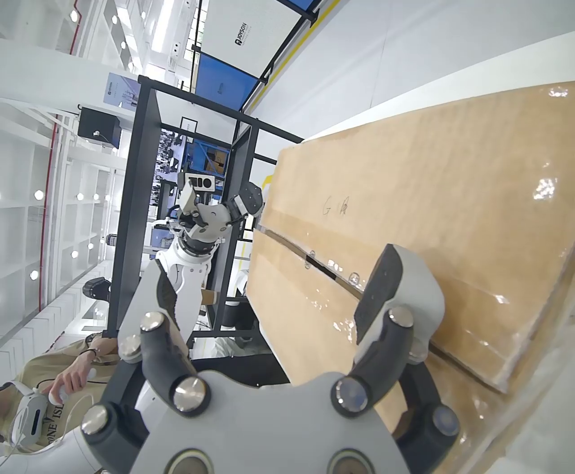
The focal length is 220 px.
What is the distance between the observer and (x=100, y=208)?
488.4cm

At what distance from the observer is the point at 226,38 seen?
2.42 metres

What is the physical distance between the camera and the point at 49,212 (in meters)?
4.03

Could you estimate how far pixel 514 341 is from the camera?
0.07 metres

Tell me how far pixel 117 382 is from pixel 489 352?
12.9 cm

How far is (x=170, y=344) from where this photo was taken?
0.07 m

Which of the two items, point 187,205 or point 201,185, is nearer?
point 187,205

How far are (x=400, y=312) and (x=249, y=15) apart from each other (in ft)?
9.99

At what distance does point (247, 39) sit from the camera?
2.36 m

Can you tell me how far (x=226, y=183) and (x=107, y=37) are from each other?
17.076 ft

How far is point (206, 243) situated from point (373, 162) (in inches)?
12.59

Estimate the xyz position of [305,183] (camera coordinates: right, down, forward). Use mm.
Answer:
(26, -55, 214)

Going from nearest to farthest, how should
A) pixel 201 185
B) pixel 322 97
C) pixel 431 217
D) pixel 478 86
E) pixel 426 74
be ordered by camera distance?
pixel 431 217
pixel 478 86
pixel 201 185
pixel 426 74
pixel 322 97

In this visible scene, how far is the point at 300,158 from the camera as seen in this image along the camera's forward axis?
0.23 meters

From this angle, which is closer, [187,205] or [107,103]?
[187,205]

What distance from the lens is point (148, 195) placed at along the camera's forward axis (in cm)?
84.8

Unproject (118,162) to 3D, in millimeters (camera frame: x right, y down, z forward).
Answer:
(-3390, -1678, 4508)
